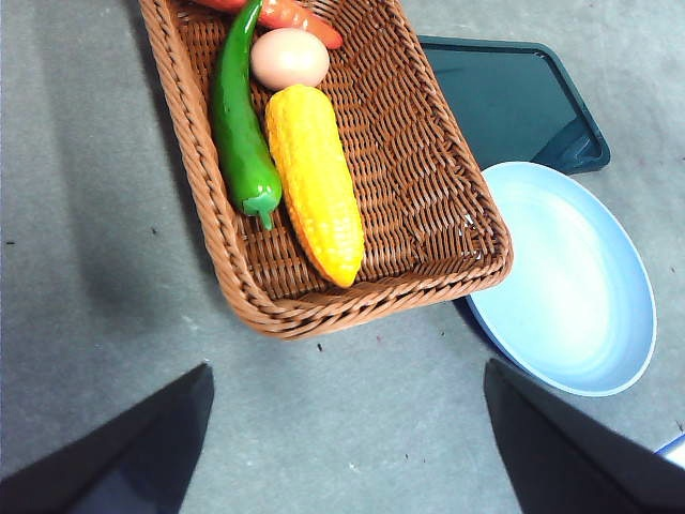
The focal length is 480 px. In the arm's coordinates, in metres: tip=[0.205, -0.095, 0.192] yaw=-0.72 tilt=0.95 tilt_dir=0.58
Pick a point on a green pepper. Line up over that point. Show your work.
Green pepper: pixel (239, 127)
Going straight down, the gripper lands at: (237, 470)
Gap right in the picture ≈ -0.031 m
Gap up in the picture ≈ 0.191 m
Picture right, in the arm's axes = (cos(yaw), sin(yaw)) = (cos(-0.72), sin(-0.72)) = (0.752, -0.659)
Picture up, in the arm's axes = (-sin(yaw), cos(yaw)) = (0.659, 0.752)
Move = gap right × picture right + gap up × picture up = -0.031 × (0.752, -0.659) + 0.191 × (0.659, 0.752) = (0.103, 0.164) m
Target = tip + move = (0.205, -0.095) + (0.103, 0.164) = (0.308, 0.069) m
Distance to move = √(0.103² + 0.164²) = 0.194 m
Lined up to begin with (within 0.02 m)? 0.194 ≥ 0.02, so no
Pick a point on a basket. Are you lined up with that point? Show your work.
Basket: pixel (439, 203)
Going straight down, the gripper lands at: (237, 470)
Gap right in the picture ≈ 0.118 m
Gap up in the picture ≈ 0.179 m
Picture right, in the arm's axes = (cos(yaw), sin(yaw)) = (cos(-0.72), sin(-0.72)) = (0.752, -0.659)
Picture up, in the arm's axes = (-sin(yaw), cos(yaw)) = (0.659, 0.752)
Move = gap right × picture right + gap up × picture up = 0.118 × (0.752, -0.659) + 0.179 × (0.659, 0.752) = (0.207, 0.057) m
Target = tip + move = (0.205, -0.095) + (0.207, 0.057) = (0.412, -0.038) m
Distance to move = √(0.207² + 0.057²) = 0.215 m
Lined up (within 0.02 m)? 0.215 ≥ 0.02, so no
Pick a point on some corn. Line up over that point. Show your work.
Corn: pixel (315, 183)
Going straight down, the gripper lands at: (237, 470)
Gap right in the picture ≈ 0.018 m
Gap up in the picture ≈ 0.154 m
Picture right, in the arm's axes = (cos(yaw), sin(yaw)) = (cos(-0.72), sin(-0.72)) = (0.752, -0.659)
Picture up, in the arm's axes = (-sin(yaw), cos(yaw)) = (0.659, 0.752)
Move = gap right × picture right + gap up × picture up = 0.018 × (0.752, -0.659) + 0.154 × (0.659, 0.752) = (0.115, 0.104) m
Target = tip + move = (0.205, -0.095) + (0.115, 0.104) = (0.320, 0.009) m
Distance to move = √(0.115² + 0.104²) = 0.155 m
Lined up to begin with (within 0.02 m)? 0.155 ≥ 0.02, so no
